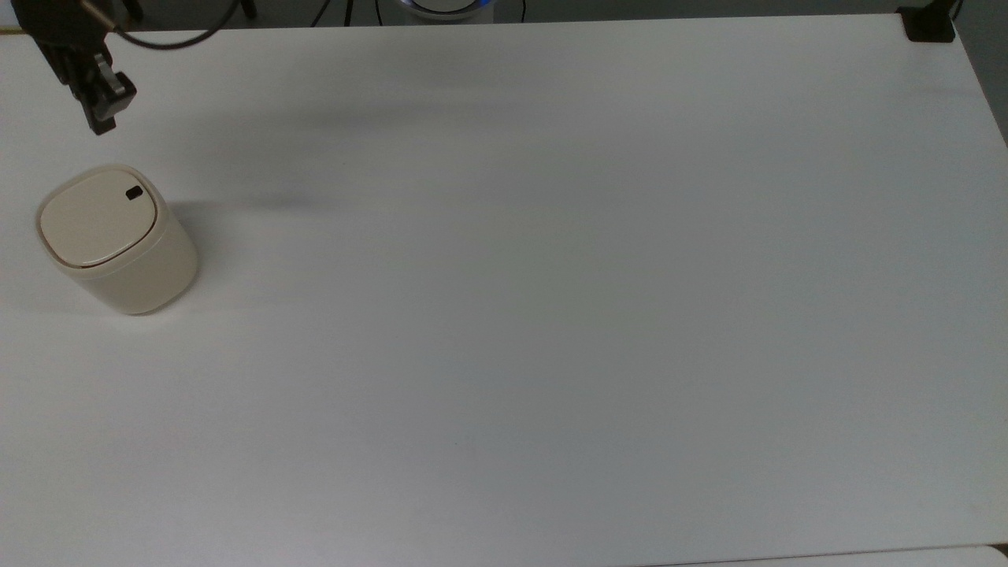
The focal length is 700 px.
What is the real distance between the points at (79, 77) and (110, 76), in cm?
3.7
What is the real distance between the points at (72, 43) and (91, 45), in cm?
1.4
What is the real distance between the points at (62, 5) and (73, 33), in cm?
2.7
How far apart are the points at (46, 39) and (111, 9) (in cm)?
5.8
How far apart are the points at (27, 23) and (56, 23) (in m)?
0.025
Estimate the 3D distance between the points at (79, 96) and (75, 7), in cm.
12.5
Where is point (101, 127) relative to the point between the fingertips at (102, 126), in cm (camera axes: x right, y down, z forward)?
0.8, 0.5, -1.7
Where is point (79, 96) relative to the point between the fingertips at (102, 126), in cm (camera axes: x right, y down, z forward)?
0.1, -1.9, -4.0
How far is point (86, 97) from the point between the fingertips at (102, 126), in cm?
5.7
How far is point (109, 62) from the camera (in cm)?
61.7
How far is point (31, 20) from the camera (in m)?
0.566
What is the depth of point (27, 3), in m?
0.553
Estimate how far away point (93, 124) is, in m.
0.688
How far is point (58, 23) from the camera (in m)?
0.568
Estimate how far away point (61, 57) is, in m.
0.612
